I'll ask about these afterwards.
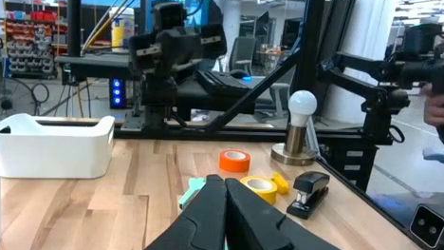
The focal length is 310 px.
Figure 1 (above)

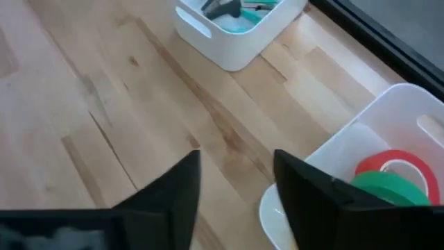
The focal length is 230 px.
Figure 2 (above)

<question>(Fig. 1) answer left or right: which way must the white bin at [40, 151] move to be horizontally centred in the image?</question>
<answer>Right.</answer>
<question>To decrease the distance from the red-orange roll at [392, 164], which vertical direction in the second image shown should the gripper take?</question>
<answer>Down.</answer>
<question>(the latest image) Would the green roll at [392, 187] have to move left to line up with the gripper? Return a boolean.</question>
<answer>True</answer>
